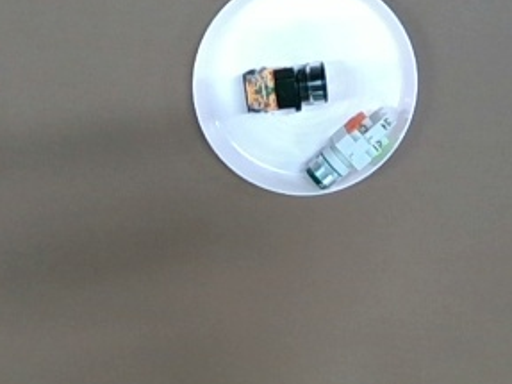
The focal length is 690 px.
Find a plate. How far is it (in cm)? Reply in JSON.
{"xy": [261, 20], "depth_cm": 57.1}
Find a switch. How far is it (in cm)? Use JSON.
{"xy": [288, 90], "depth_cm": 56.1}
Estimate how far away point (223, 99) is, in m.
0.587
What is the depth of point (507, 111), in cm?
58.0
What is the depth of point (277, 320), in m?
0.636
